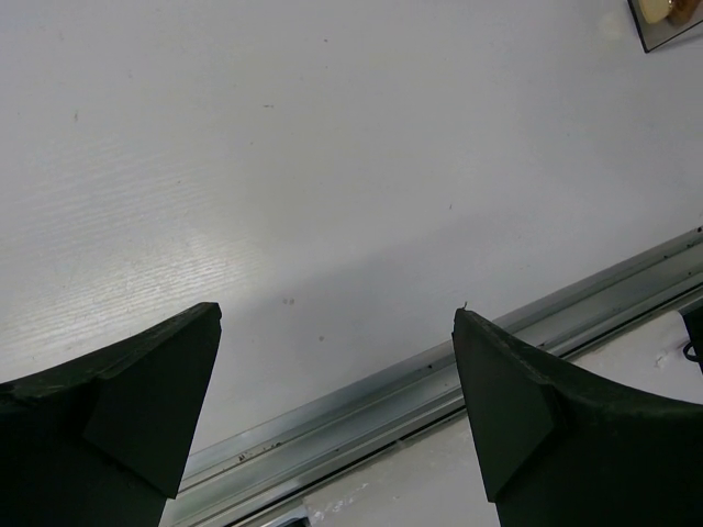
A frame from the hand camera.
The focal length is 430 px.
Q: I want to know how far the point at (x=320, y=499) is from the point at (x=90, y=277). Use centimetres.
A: 24.5
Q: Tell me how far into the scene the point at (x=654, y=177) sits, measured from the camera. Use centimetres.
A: 43.6
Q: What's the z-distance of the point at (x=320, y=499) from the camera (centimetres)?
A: 34.1
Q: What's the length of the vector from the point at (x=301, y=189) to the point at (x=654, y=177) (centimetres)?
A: 36.1
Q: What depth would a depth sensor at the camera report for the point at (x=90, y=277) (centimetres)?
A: 31.6
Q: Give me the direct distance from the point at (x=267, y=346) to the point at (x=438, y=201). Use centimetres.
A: 19.2
